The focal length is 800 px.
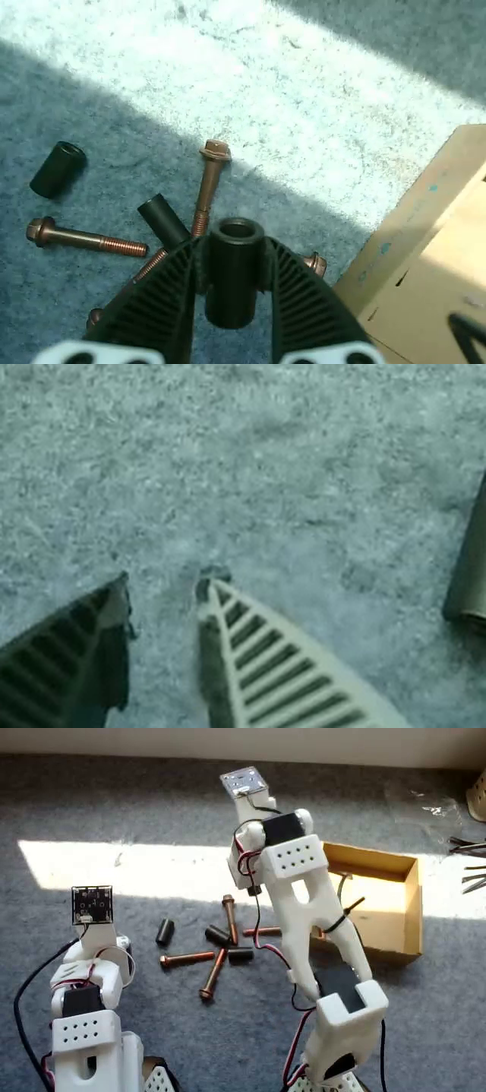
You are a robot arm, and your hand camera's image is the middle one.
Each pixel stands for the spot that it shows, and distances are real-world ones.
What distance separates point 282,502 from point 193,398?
0.03m

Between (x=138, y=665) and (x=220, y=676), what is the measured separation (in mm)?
72

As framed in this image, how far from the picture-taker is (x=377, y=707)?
94 millimetres

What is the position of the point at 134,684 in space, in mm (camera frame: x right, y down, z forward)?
(-24, 30, 175)

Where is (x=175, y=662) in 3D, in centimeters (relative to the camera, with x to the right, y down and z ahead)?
(-1.5, 2.5, 17.6)

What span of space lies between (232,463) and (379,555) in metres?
0.04

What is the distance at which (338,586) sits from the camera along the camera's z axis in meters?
0.18

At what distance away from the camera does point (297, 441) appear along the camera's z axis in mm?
187

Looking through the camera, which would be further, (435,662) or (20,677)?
(435,662)

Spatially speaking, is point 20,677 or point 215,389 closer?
point 20,677

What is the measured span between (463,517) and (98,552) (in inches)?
3.23

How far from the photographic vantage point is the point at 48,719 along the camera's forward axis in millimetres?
100

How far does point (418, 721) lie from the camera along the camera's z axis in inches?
6.79

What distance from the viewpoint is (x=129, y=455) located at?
18.8 cm

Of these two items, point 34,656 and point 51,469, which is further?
point 51,469

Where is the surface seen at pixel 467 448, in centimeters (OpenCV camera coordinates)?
(5.0, -2.2, 18.6)

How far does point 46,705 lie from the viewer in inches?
4.03

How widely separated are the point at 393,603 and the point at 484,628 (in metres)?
0.02

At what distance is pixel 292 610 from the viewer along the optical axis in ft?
0.58

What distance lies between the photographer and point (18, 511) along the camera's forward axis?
0.609 ft

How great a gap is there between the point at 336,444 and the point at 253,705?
3.95 inches
